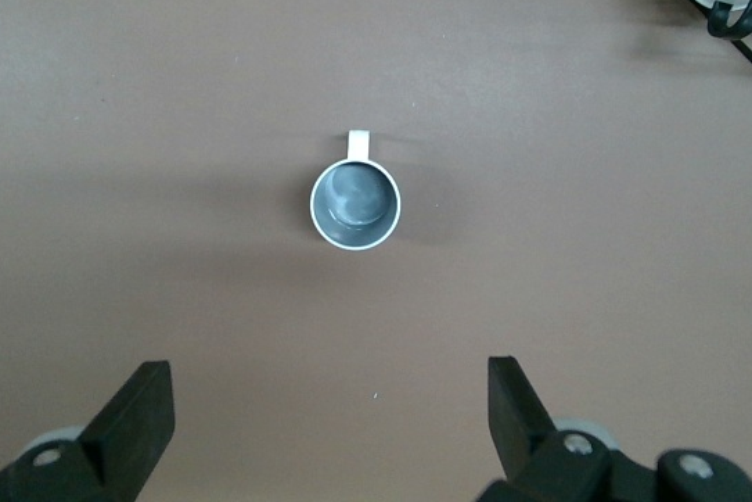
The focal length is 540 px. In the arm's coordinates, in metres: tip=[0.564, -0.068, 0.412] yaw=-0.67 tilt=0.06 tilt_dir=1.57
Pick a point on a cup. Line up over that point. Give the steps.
Cup: pixel (356, 197)
Where the gripper would land: (367, 200)
Offset right in the image ≈ -0.011 m
Offset up in the image ≈ 0.003 m
Image right, in the arm's axes = (cos(yaw), sin(yaw)) = (cos(-0.67), sin(-0.67)) = (0.784, -0.621)
Image up, in the arm's axes = (-sin(yaw), cos(yaw)) = (0.621, 0.784)
Move = offset right × image right + offset up × image up = -0.011 × (0.784, -0.621) + 0.003 × (0.621, 0.784) = (-0.007, 0.009) m
Goal = tip + move = (0.564, -0.068) + (-0.007, 0.009) = (0.557, -0.059) m
Length of the move = √((-0.007)² + 0.009²) = 0.011 m
Lined up to begin with (within 0.02 m)? 0.011 < 0.02, so yes
